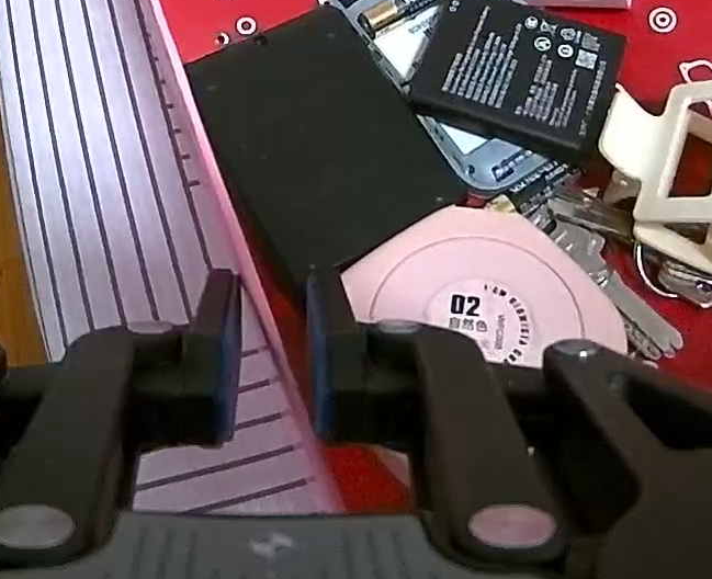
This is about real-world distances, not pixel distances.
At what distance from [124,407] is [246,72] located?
193 millimetres

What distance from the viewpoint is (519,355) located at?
0.208 m

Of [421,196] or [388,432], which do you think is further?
[421,196]

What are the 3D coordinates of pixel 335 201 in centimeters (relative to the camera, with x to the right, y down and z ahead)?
(-0.6, -2.6, 24.2)

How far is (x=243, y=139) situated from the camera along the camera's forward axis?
0.813ft

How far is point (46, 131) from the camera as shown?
0.890 ft

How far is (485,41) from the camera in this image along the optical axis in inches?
10.16

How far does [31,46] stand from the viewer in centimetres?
28.3

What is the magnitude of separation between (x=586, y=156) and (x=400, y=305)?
0.079m

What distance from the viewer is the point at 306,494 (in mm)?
222

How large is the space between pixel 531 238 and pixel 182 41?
142mm

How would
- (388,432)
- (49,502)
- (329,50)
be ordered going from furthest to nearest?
(329,50) > (388,432) > (49,502)

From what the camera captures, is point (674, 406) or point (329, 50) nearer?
point (674, 406)

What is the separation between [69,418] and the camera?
7.7cm

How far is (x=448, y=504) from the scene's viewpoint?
0.230 ft

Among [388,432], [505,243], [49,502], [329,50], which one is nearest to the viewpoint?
[49,502]

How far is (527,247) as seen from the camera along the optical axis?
225mm

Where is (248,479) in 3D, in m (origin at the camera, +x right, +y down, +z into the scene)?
(-0.028, 0.053, 0.223)

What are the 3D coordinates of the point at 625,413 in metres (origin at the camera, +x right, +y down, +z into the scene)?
(0.028, 0.014, 0.082)

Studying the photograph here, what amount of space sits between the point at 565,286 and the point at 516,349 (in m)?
0.024

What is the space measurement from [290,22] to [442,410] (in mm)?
210
